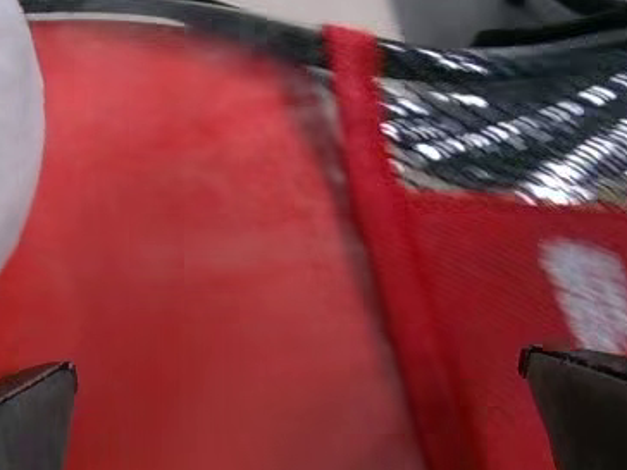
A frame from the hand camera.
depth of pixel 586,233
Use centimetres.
about 15.5 centimetres

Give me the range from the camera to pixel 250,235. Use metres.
about 0.138 metres

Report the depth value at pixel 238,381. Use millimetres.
about 120 millimetres

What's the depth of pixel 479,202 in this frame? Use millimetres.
about 152 millimetres

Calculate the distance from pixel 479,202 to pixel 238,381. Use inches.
about 2.6 inches

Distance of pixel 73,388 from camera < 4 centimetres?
no

